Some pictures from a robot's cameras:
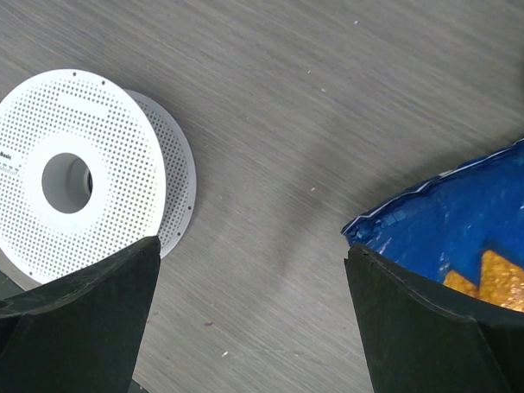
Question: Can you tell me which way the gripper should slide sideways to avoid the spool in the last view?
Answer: right

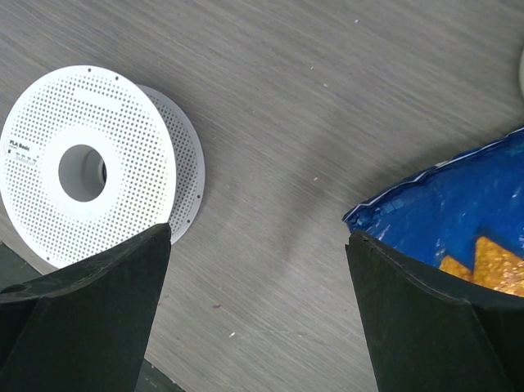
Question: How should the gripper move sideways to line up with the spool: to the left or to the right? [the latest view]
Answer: left

